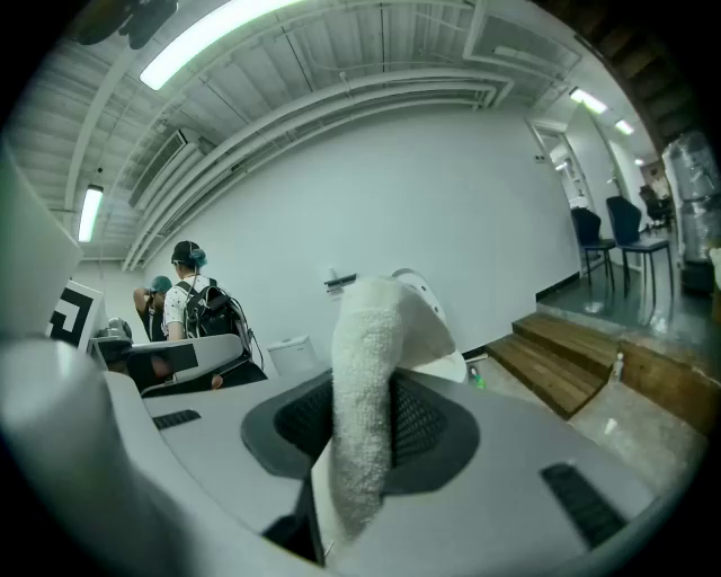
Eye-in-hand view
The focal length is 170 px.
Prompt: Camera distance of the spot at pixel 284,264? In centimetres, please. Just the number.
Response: 154

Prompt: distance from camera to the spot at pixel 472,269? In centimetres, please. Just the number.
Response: 135

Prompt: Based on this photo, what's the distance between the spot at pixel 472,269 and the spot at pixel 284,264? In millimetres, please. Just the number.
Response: 1738

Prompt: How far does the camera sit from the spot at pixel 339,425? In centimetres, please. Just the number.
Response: 8

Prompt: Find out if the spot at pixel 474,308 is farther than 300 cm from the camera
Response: no

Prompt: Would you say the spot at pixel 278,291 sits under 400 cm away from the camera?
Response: yes

